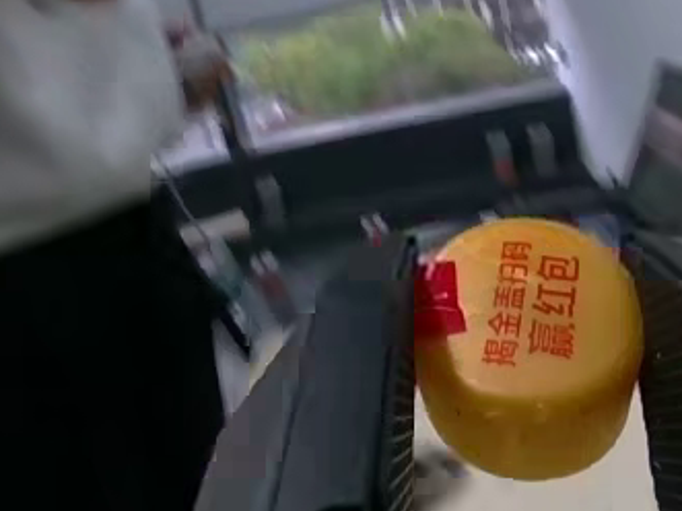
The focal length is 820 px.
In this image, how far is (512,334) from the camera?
0.293 feet

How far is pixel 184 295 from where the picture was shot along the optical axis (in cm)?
86.0

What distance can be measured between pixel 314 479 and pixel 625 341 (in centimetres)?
4.2

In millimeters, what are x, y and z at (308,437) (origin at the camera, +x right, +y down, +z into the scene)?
(-2, 14, 67)

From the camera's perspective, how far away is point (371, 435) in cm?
6.6

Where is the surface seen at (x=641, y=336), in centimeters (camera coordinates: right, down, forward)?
(3.4, 0.9, 9.0)

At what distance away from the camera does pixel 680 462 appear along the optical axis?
3.09 inches

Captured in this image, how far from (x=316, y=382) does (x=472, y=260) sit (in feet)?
0.107

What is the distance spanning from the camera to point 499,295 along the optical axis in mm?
93

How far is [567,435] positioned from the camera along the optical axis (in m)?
0.087

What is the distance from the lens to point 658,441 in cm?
8.5

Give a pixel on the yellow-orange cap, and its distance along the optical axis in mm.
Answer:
(528, 343), 88 mm

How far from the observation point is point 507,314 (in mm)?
91

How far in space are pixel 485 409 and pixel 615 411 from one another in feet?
0.048

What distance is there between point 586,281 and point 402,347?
2.6cm
